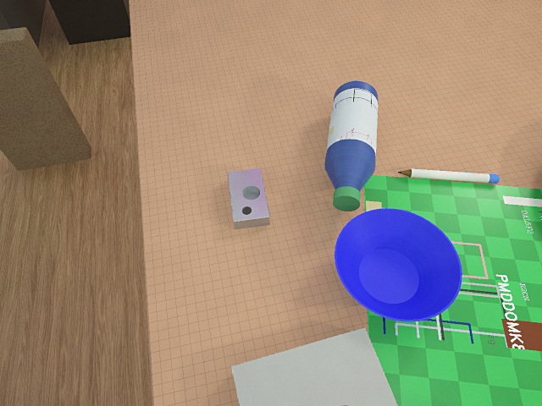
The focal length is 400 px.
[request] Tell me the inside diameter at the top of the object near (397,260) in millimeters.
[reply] 120 mm
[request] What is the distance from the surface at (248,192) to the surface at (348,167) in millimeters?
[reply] 122 mm
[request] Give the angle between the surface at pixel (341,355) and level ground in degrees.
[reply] 0 deg
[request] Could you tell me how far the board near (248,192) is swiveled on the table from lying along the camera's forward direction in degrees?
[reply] 9 deg
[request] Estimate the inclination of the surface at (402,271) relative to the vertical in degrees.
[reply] 90 deg
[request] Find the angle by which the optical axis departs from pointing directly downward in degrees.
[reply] 35 deg
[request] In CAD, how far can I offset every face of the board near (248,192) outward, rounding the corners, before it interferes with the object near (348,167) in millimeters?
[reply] 72 mm
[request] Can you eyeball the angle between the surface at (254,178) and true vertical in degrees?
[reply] 90 deg
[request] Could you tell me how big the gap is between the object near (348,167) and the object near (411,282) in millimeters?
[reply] 15 mm
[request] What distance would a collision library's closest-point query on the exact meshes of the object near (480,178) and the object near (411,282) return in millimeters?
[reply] 85 mm
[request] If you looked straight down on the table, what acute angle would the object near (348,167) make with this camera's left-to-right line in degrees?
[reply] 80 deg
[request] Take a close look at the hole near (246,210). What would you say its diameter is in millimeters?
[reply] 11 mm
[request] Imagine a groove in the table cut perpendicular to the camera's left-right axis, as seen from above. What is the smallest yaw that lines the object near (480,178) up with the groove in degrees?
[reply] 85 deg
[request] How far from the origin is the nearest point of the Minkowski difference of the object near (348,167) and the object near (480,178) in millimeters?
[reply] 37 mm
